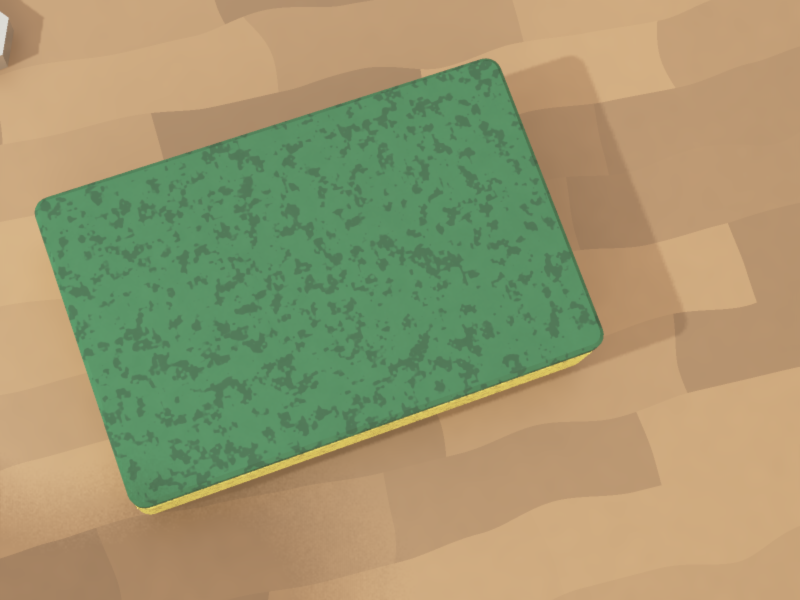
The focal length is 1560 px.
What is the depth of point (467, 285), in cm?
34.7
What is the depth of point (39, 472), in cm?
35.5
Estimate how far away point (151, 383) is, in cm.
33.6
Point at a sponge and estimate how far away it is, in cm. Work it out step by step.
Pixel: (316, 283)
Edge pixels: (83, 361), (553, 204)
Size in the image = √((553 − 83)² + (361 − 204)²) = 496 px
True size ≈ 11.0 cm
Depth = focal length × true size ÷ size in the image = 1560 × 11.0 ÷ 496 = 34.6 cm
